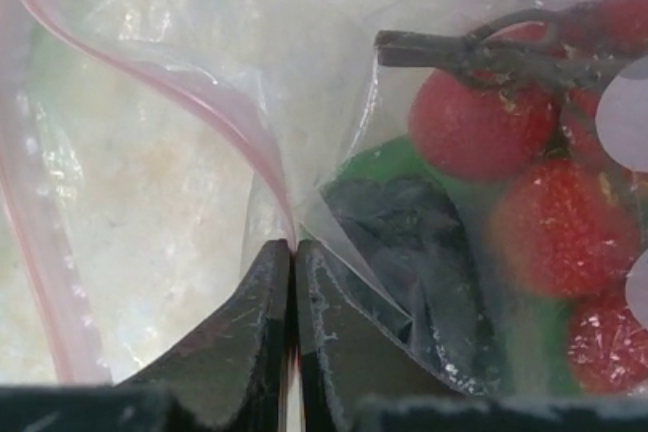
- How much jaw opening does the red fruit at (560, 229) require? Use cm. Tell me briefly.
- 3.2 cm wide.
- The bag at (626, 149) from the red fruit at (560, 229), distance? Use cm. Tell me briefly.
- roughly 2.5 cm
